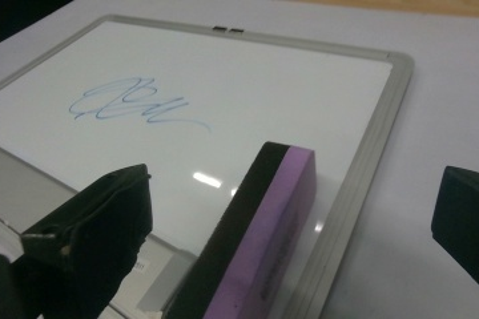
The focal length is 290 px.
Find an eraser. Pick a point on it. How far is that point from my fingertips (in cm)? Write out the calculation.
Where the fingertips would meet: at (284, 181), depth ≈ 11.2 cm
Eraser: at (266, 226), depth ≈ 13.6 cm
Ahead = object depth − fingertip depth = 13.6 − 11.2 = 2.4 cm
Right of the fingertips ≈ -0.6 cm
Down from the fingertips ≈ 2.3 cm
Distance = √(ahead² + right² + down²) = √(2.4² + (-0.6)² + 2.3²) = 3.4 cm
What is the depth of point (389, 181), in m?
0.204
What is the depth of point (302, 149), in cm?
16.3
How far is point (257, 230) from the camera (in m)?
0.135
